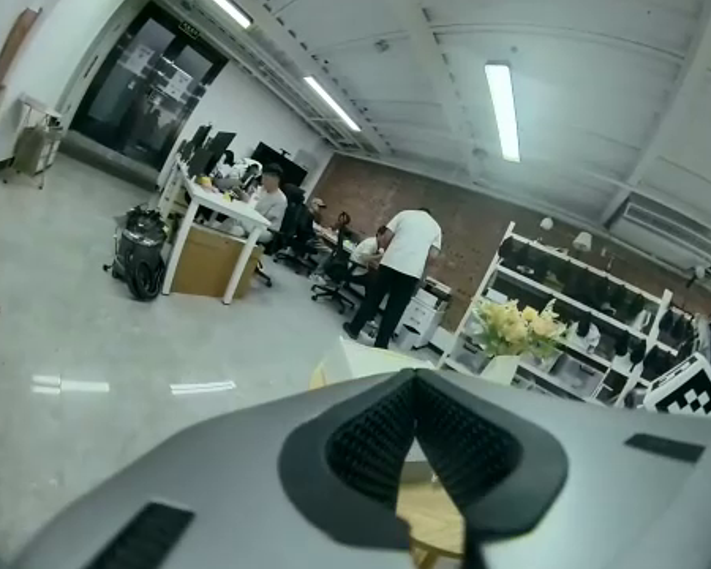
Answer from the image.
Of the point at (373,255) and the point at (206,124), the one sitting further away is the point at (206,124).
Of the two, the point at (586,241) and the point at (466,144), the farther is the point at (466,144).
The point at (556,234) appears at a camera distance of 2.46 meters.
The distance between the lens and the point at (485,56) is 1.25 meters.
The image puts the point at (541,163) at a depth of 2.10 meters.
